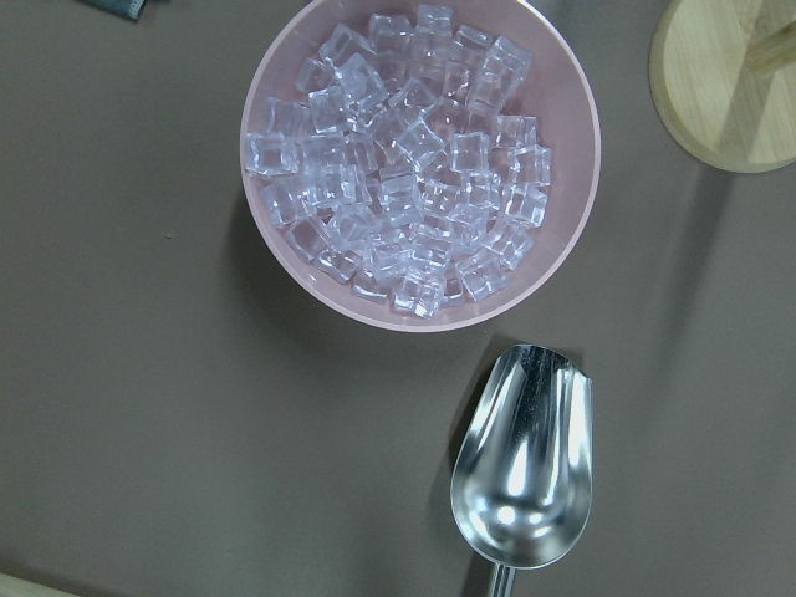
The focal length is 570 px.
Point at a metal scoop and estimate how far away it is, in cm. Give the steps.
Location: (520, 484)
Endpoints: (521, 345), (521, 567)
Apparent size = 567 - 345 = 222 px
Real size ~ 14.9 cm
Depth = focal length * real size / apparent size = 570 * 14.9 / 222 = 38.3 cm
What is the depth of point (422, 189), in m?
0.36
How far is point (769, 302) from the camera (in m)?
0.43
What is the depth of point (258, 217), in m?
0.31
